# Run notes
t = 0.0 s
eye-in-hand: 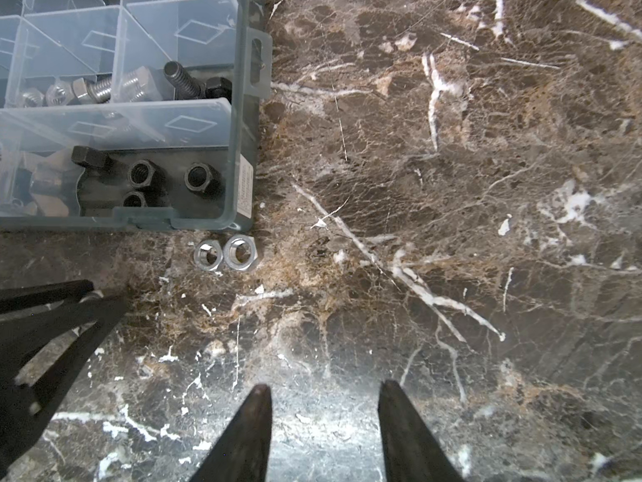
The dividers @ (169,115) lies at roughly 17.6 centimetres from the camera.
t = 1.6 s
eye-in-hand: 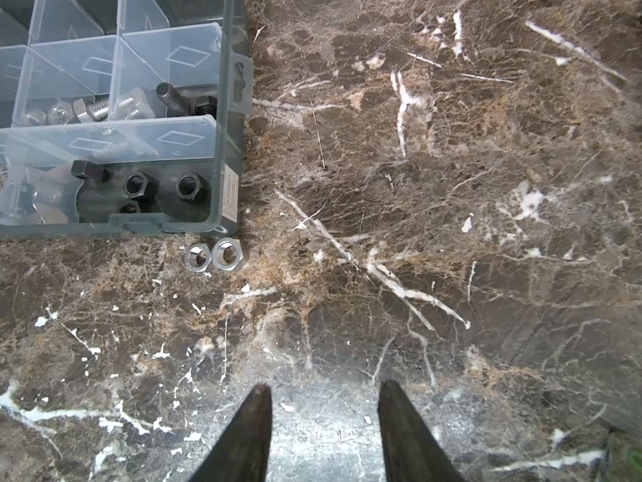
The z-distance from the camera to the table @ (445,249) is 20.6 centimetres.
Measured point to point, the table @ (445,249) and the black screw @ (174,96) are 23.2 centimetres apart.
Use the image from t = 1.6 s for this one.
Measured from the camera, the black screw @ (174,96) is 21.5 centimetres away.
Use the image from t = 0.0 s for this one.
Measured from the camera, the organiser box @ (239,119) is 17.0 centimetres away.
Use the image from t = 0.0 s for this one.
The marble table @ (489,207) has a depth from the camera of 18.9 centimetres.
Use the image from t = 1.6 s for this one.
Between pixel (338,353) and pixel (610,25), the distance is 32.0 centimetres.
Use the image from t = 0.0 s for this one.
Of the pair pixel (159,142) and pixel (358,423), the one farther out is pixel (159,142).
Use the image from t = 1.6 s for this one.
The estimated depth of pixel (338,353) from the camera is 20.5 centimetres.
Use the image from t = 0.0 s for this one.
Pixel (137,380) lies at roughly 20.9 centimetres from the camera.
